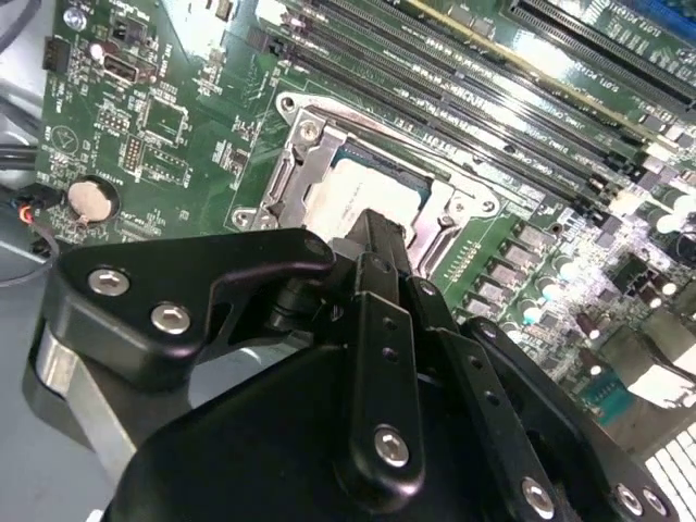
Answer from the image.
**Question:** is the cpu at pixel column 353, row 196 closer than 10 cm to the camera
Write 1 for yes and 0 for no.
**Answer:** 0

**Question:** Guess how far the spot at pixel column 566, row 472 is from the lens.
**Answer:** Around 8.8 cm

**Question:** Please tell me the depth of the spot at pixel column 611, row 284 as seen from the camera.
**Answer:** Around 19.9 cm

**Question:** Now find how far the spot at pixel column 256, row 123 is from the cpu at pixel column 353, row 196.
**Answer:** Around 5.1 cm

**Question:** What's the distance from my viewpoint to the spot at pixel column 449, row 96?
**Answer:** Around 16.7 cm

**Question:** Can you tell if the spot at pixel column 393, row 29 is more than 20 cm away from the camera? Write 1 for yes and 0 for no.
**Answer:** 0

